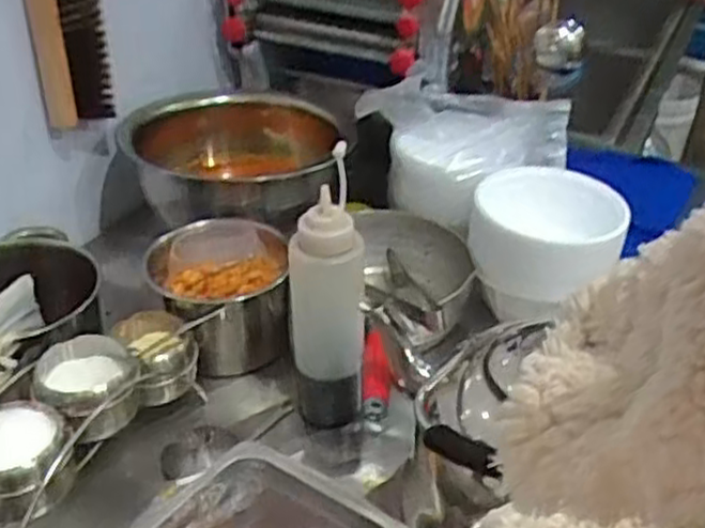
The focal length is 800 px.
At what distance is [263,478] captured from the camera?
2.027 feet

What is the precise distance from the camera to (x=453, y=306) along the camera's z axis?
88.0 cm

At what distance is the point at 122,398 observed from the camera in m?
0.695

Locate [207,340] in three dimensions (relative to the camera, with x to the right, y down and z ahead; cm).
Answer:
(-15.4, 8.1, 85.1)

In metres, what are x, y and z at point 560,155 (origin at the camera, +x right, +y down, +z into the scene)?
(0.303, -0.158, 1.167)

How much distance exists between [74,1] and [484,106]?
0.520 m

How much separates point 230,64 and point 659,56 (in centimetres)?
111.1

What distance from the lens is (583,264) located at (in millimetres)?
873

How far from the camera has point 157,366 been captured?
0.747m

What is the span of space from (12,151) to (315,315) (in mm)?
542

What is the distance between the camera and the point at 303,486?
24.20 inches

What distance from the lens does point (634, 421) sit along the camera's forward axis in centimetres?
22.6

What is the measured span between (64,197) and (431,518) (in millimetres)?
731

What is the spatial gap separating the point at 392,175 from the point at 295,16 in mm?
392

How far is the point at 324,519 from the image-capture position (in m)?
0.588

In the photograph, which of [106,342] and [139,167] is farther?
[139,167]

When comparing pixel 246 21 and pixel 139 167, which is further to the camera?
pixel 246 21

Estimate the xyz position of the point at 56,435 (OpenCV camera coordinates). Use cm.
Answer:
(-23.2, 13.4, 63.0)

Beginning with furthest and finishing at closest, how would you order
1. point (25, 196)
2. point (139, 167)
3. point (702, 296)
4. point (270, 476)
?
point (25, 196)
point (139, 167)
point (270, 476)
point (702, 296)

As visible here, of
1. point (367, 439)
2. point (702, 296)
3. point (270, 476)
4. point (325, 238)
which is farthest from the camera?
point (367, 439)

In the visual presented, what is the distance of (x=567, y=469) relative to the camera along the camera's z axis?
24.0 cm

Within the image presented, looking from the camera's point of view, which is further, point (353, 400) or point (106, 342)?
point (353, 400)

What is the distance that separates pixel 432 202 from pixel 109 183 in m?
0.392
